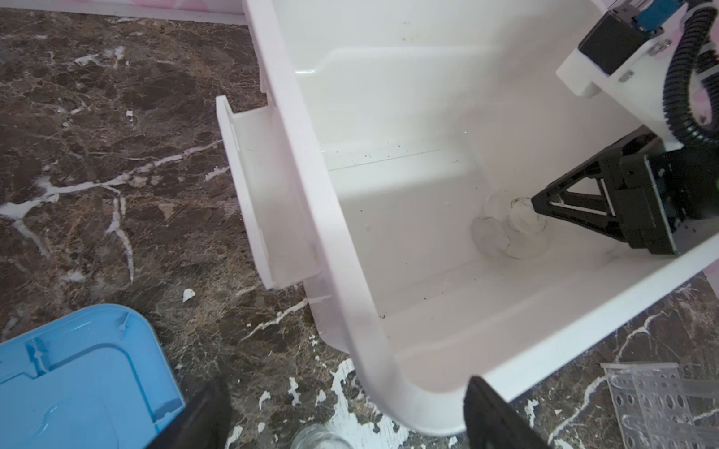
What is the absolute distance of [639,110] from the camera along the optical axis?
7.94 inches

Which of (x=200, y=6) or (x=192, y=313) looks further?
(x=200, y=6)

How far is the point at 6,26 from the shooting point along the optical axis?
263mm

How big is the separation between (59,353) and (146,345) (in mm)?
55

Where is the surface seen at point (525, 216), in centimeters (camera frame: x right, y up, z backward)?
(17.3, 0.8, -32.4)

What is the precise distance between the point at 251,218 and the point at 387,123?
24.5 centimetres

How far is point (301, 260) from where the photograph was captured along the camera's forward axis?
13.8cm

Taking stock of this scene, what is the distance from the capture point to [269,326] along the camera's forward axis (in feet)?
0.860

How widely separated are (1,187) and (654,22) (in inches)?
18.48

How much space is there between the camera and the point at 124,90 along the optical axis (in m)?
0.283

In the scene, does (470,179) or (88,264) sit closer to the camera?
(88,264)

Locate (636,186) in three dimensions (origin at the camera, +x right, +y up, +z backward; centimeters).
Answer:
(17.5, 2.2, -19.9)

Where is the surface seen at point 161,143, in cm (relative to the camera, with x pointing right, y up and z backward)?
(-19.0, 7.3, -27.9)

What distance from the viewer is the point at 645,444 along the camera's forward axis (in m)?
0.344

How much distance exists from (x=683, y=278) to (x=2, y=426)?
0.433 metres

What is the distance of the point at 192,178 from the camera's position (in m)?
0.279

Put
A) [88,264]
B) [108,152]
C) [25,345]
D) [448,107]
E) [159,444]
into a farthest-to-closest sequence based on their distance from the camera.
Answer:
[448,107] > [108,152] > [88,264] > [25,345] > [159,444]

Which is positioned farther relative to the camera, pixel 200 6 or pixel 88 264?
pixel 200 6

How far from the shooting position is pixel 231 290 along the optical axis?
0.260m

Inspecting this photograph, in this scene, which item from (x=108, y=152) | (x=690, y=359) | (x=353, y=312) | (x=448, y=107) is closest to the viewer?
(x=353, y=312)

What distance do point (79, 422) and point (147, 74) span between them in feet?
0.947

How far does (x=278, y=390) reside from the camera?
0.249 metres

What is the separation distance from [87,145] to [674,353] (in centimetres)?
72.4
